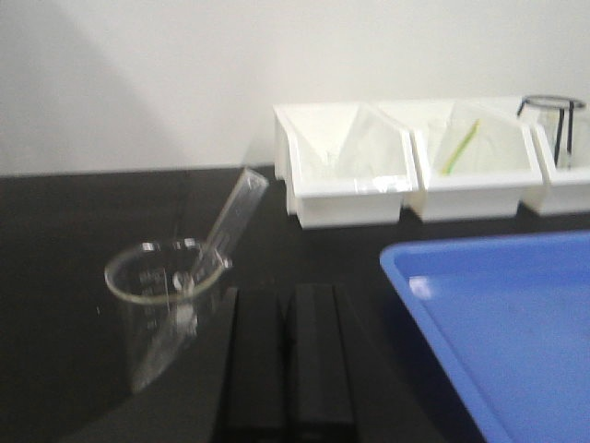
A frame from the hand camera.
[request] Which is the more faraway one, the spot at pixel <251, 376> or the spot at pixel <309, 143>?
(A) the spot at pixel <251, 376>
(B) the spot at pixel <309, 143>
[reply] B
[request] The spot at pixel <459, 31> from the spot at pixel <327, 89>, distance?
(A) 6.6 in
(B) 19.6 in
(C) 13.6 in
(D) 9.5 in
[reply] D
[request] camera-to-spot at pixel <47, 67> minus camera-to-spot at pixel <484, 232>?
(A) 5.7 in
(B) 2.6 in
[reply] A
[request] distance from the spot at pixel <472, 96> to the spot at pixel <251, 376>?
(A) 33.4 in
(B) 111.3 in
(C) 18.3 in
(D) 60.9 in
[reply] A
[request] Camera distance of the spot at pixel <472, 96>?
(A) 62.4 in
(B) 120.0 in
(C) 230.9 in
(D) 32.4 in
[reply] D
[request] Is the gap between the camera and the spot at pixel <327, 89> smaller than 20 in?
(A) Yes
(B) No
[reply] B
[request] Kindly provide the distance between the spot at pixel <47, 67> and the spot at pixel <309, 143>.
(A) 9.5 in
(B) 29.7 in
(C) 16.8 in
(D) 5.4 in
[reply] C
